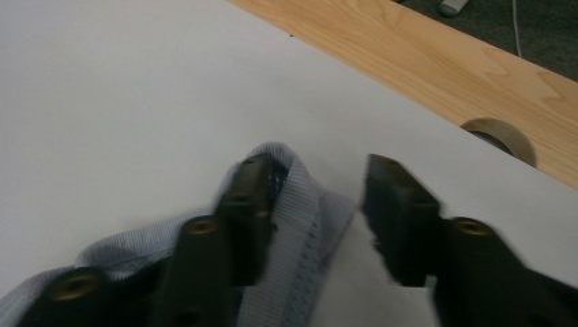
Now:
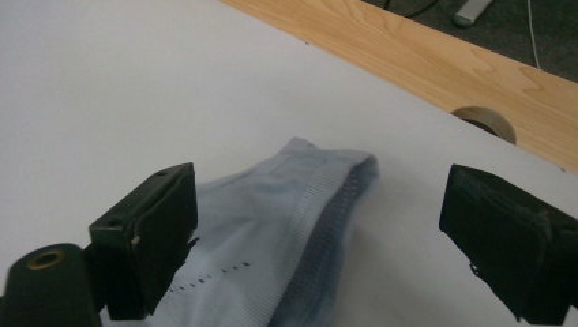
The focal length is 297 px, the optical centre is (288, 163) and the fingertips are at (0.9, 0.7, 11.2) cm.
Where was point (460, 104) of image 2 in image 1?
[471, 115]
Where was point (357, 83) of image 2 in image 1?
[353, 88]
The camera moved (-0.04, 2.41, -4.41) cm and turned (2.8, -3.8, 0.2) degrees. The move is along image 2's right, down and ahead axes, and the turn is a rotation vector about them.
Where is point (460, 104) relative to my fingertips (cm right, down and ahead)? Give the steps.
Match in image 1: (471, 115)
Lens distortion: small
With the camera's turn undone = (471, 115) rotated by (-2.8, 3.8, -0.2) degrees = (498, 127)
Shift in x = 498 - 460 = 38 px
Pixels from centre = 498 - 288 = 210 px
Depth = (focal length × move right - pixels from centre × move ahead) / shift = (297 × (-0.04) - 210 × (-4.41)) / 38 = (-11.88 - (-926.1)) / 38 = 914.22 / 38 = 24.1 cm
Right of the camera = (x - centre x) × depth / focal length = (460 - 288) × 24.1 / 297 = 14.0 cm
Down from the camera = (y - centre y) × depth / focal length = (104 - 163) × 24.1 / 297 = -4.8 cm
Offset = (right, down, depth) - fingertips = (14.0, -4.8, 24.1) - (0.9, 0.7, 11.2) = (13.1, -5.5, 12.9) cm
Between the fingers? no
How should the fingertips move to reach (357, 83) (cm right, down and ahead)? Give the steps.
Match in image 1: (353, 88)
Lens distortion: small
With the camera's turn undone = (353, 88) rotated by (-2.8, 3.8, -0.2) degrees = (373, 102)
Shift in y = 102 - 83 = 19 px
Pixels from centre = 102 - 163 = -61 px
Depth = (focal length × move down - pixels from centre × move ahead) / shift = (297 × 2.41 - (-61) × (-4.41)) / 19 = (715.77 - 269.01) / 19 = 446.76 / 19 = 23.5 cm
Right of the camera = (x - centre x) × depth / focal length = (357 - 288) × 23.5 / 297 = 5.5 cm
Down from the camera = (y - centre y) × depth / focal length = (83 - 163) × 23.5 / 297 = -6.3 cm
Offset = (right, down, depth) - fingertips = (5.5, -6.3, 23.5) - (0.9, 0.7, 11.2) = (4.6, -7.0, 12.3) cm
Between the fingers? no
